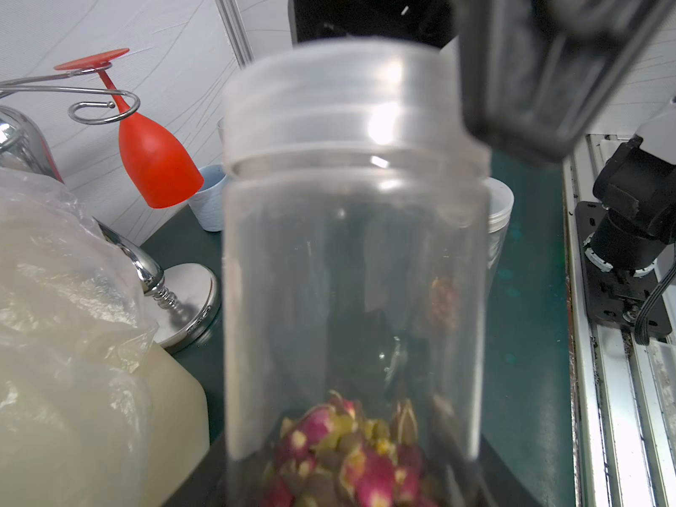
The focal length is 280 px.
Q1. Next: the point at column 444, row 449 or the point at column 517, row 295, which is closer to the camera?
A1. The point at column 444, row 449

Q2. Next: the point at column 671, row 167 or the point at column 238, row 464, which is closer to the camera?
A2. The point at column 238, row 464

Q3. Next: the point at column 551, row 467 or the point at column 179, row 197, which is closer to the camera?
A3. The point at column 551, row 467

